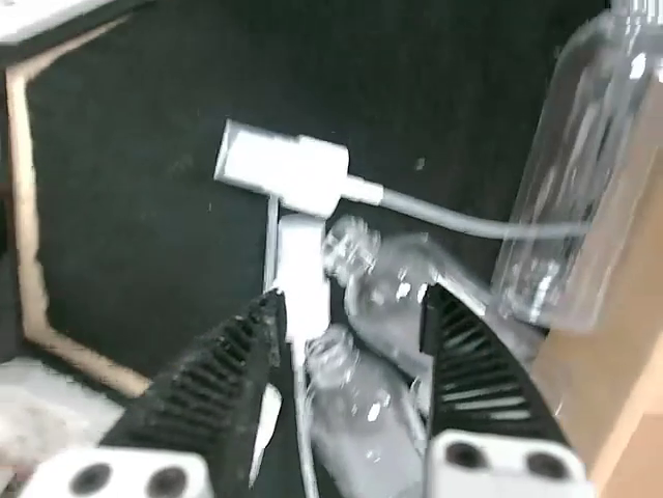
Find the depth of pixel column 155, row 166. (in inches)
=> Maybe 6.8 in.
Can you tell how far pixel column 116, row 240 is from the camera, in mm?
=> I'd say 180 mm.
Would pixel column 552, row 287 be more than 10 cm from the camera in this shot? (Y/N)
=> Y
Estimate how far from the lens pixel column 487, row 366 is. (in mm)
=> Close to 101 mm.
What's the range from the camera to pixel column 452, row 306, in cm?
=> Looks like 12.2 cm.
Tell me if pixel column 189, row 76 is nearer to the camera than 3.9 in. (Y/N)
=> N
